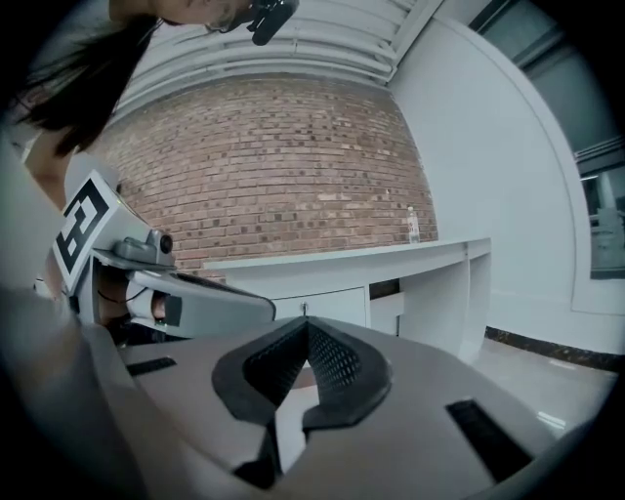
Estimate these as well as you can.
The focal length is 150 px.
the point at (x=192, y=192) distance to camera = 0.773 m
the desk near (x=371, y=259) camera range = 0.363 m
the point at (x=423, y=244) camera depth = 0.307 m
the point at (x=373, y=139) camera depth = 1.011 m
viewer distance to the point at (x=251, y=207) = 0.835 m
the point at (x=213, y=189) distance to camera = 0.798 m
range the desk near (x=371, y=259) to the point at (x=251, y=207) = 0.745 m
